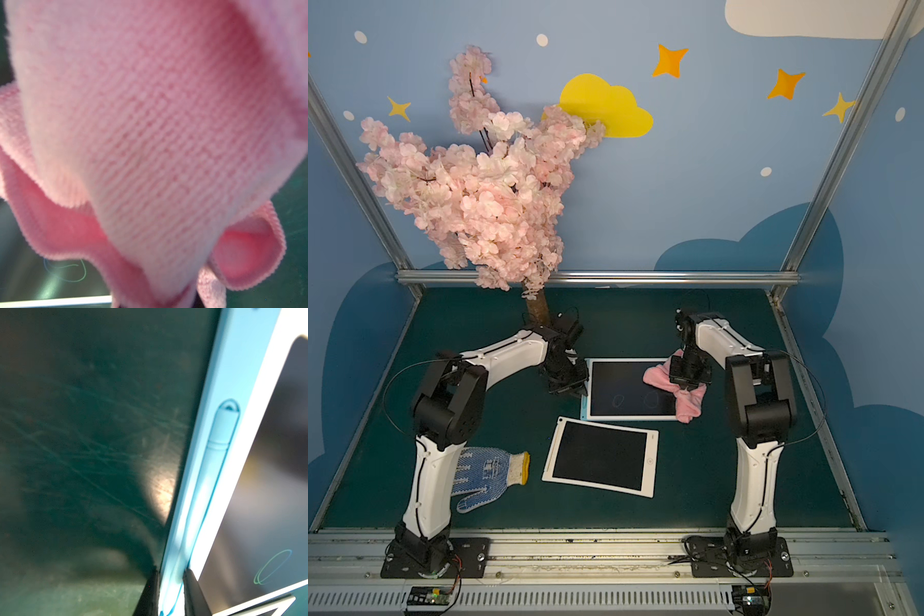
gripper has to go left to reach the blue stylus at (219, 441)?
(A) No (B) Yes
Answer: A
